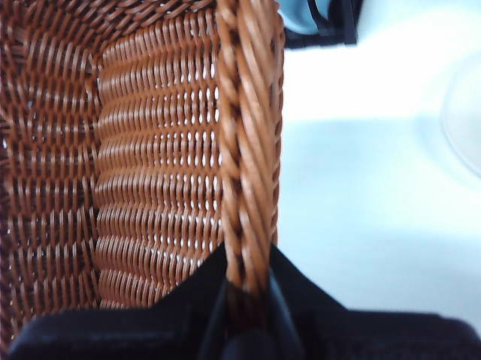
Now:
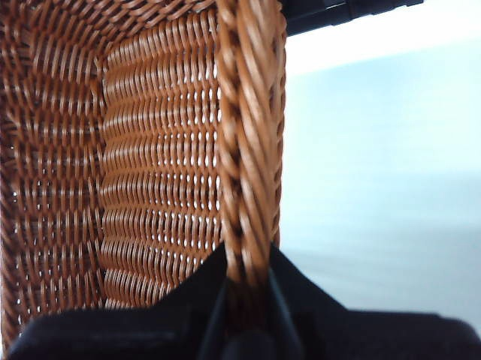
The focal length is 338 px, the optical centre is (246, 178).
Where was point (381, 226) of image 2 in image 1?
[304, 200]
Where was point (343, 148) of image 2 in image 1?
[286, 144]
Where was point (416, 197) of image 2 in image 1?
[330, 182]
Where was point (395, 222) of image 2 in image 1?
[314, 198]
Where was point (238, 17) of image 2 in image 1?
moved
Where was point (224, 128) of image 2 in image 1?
moved
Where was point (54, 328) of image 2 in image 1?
on the gripper
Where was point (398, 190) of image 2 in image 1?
[319, 177]
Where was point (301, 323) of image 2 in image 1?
on the gripper
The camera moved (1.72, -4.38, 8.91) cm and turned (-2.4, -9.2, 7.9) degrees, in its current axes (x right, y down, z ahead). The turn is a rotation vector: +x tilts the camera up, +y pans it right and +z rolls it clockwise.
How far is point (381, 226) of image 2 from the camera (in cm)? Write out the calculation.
Match in image 1: (304, 200)
Lens distortion: small
Without the rotation = (304, 200) rotated by (2.4, 9.2, -7.9) degrees = (363, 174)
Disparity in y = 174 - 226 = -52 px
Pixels from centre = 174 - 178 = -4 px
Depth = (focal length × move down - pixels from centre × move ahead) / disparity = (338 × (-4.38) - (-4) × 8.91) / (-52) = (-1480.44 - (-35.64)) / (-52) = -1444.8 / (-52) = 27.8 cm
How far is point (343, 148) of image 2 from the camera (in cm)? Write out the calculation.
Match in image 1: (286, 144)
Lens distortion: small
Without the rotation = (286, 144) rotated by (2.4, 9.2, -7.9) degrees = (336, 119)
Disparity in y = 119 - 148 = -29 px
Pixels from centre = 119 - 178 = -59 px
Depth = (focal length × move down - pixels from centre × move ahead) / disparity = (338 × (-4.38) - (-59) × 8.91) / (-29) = (-1480.44 - (-525.69)) / (-29) = -954.75 / (-29) = 32.9 cm
